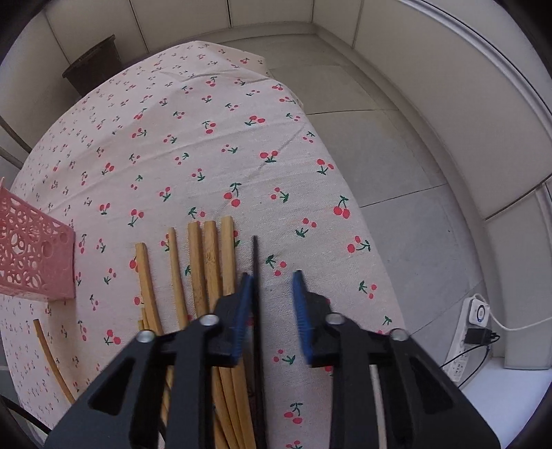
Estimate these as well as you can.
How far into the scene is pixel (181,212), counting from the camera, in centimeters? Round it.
14 centimeters
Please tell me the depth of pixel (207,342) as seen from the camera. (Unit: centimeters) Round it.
7 centimeters
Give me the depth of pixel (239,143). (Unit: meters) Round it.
0.16 meters
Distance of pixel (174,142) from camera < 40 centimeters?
yes
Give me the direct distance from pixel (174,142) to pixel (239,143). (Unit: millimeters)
60 millimeters
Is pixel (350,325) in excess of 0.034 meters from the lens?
yes
